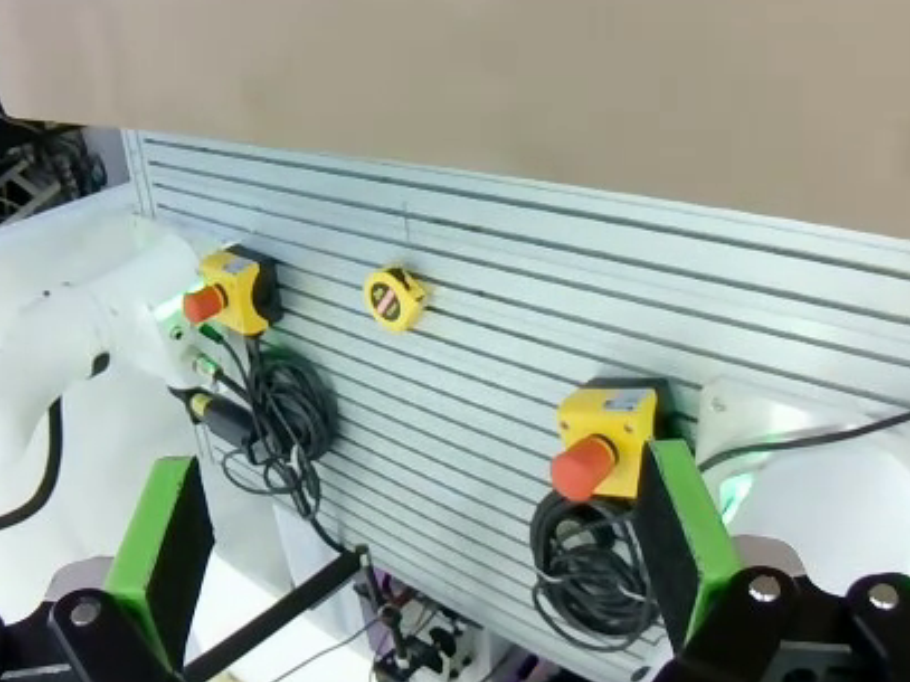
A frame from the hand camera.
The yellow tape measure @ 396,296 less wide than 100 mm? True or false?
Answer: True.
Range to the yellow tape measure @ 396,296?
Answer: 75.1 cm.
